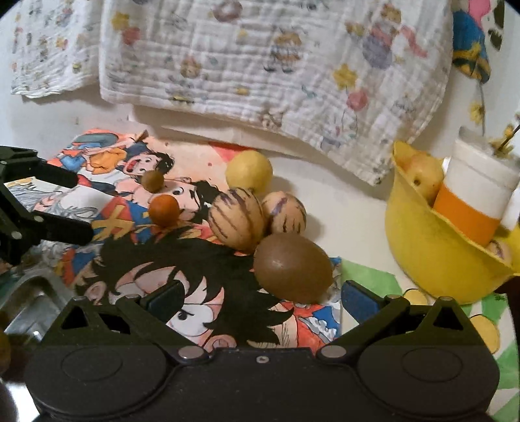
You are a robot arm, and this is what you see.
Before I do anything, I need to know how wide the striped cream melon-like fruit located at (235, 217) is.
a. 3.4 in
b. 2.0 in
b.
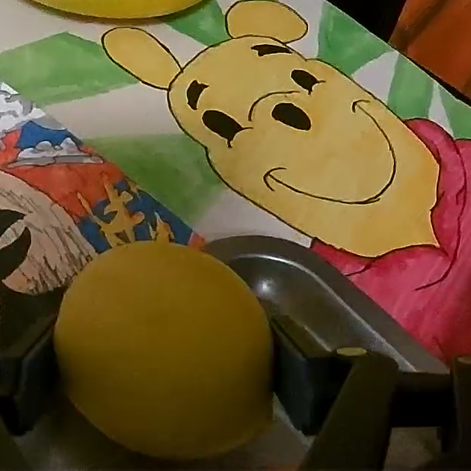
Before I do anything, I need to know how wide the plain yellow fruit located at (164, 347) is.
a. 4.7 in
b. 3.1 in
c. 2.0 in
c.
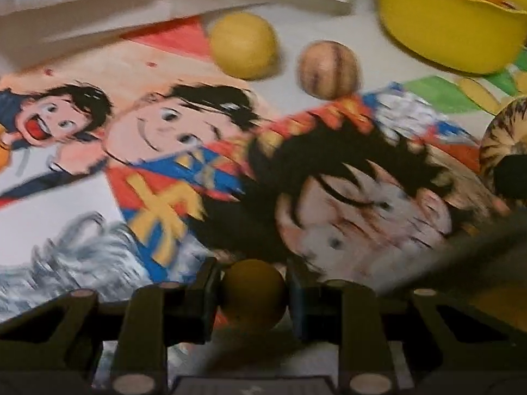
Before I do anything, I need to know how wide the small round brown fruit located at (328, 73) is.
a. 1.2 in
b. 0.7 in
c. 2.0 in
c.
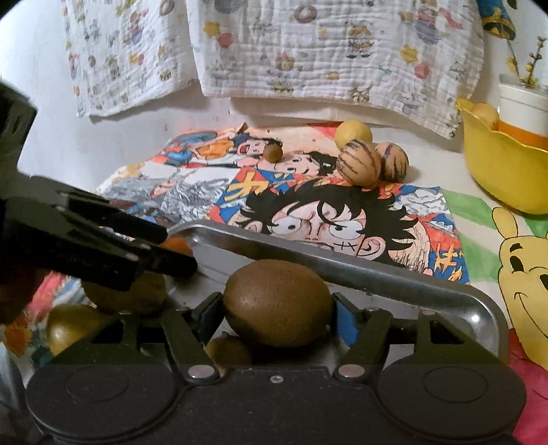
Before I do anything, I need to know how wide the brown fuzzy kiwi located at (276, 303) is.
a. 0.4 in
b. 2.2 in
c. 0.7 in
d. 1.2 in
b.
